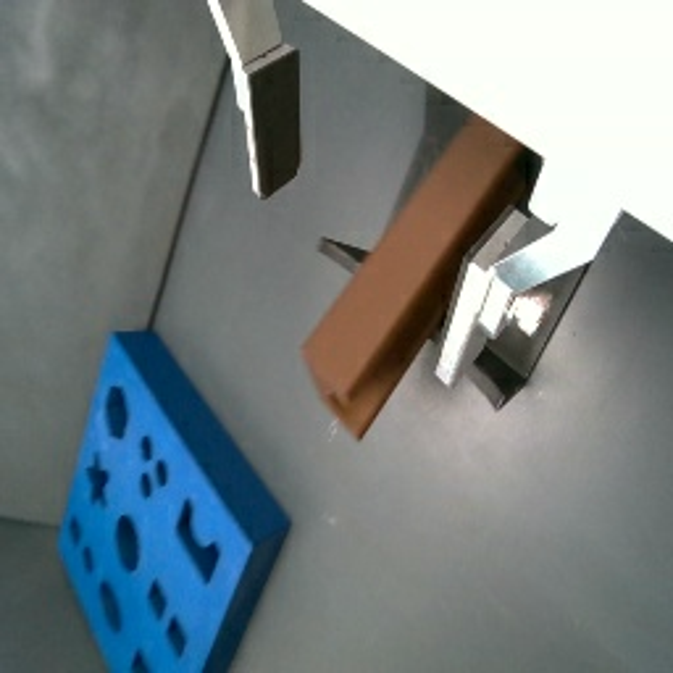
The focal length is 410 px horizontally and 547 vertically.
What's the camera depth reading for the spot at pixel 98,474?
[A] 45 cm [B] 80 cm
A
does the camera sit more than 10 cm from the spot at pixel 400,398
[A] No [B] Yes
B
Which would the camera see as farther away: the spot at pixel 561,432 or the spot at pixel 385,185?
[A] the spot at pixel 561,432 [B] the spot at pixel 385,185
B
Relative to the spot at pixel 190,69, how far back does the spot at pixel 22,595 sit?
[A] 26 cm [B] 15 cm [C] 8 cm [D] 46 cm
C
